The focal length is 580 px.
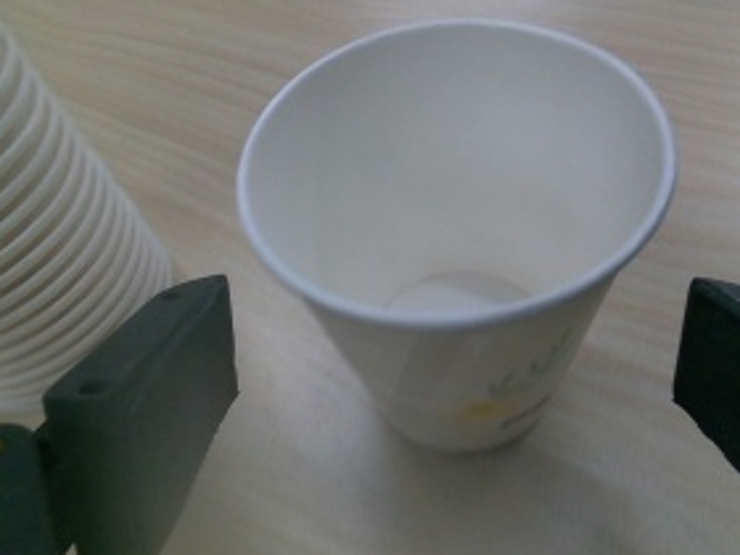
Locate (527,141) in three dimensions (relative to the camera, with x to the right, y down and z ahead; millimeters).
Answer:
(38, -33, 135)

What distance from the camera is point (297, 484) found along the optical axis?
0.15m

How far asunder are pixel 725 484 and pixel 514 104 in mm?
103

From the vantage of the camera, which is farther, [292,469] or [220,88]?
[220,88]

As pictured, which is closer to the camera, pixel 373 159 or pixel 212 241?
pixel 373 159

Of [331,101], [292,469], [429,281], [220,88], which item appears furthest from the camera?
[220,88]

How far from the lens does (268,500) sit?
0.482ft

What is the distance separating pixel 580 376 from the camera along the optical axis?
6.01 inches

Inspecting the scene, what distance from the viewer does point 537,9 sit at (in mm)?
259

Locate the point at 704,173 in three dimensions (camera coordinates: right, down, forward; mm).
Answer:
(113, -35, 187)

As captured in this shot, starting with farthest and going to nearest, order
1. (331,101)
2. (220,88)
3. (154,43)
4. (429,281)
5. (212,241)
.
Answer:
(154,43), (220,88), (212,241), (429,281), (331,101)

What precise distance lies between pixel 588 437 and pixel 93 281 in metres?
0.13

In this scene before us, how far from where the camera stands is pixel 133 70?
28.0cm

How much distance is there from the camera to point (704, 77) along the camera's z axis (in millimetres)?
214

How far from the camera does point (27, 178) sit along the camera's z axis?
131 millimetres

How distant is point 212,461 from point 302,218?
7.4 centimetres

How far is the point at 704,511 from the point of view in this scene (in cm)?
12.8

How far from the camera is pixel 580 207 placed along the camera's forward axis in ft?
0.44

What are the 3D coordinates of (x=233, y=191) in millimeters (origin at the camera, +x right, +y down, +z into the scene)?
(-50, -32, 217)

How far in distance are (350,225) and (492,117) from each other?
4.3cm

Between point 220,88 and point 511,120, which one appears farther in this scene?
point 220,88

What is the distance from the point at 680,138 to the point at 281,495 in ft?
0.58

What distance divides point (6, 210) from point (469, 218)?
110 mm
